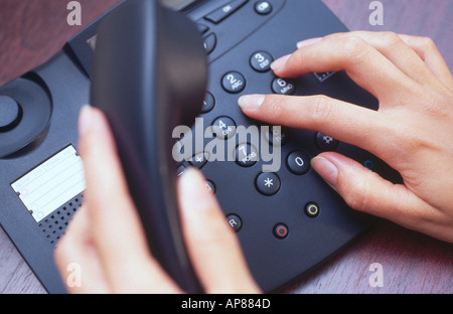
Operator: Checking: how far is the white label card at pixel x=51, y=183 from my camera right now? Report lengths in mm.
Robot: 446
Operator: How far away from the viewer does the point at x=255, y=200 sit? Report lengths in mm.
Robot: 453
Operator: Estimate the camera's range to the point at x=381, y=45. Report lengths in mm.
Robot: 489
